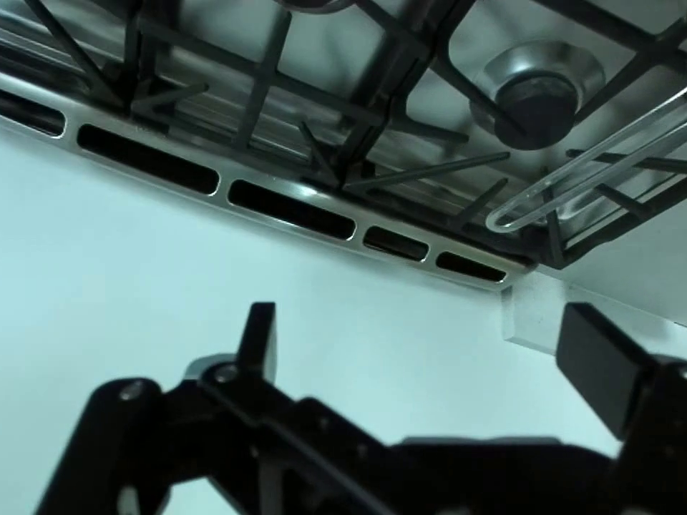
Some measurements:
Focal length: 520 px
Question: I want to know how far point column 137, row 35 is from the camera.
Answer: The camera sees point column 137, row 35 at a depth of 46 cm.

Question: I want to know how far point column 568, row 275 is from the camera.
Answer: The camera sees point column 568, row 275 at a depth of 71 cm.

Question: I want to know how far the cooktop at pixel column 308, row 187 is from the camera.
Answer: The camera sees the cooktop at pixel column 308, row 187 at a depth of 54 cm.

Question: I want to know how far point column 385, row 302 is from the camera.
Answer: The camera sees point column 385, row 302 at a depth of 60 cm.

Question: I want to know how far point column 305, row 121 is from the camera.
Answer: The camera sees point column 305, row 121 at a depth of 53 cm.

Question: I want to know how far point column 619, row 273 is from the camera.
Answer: The camera sees point column 619, row 273 at a depth of 70 cm.

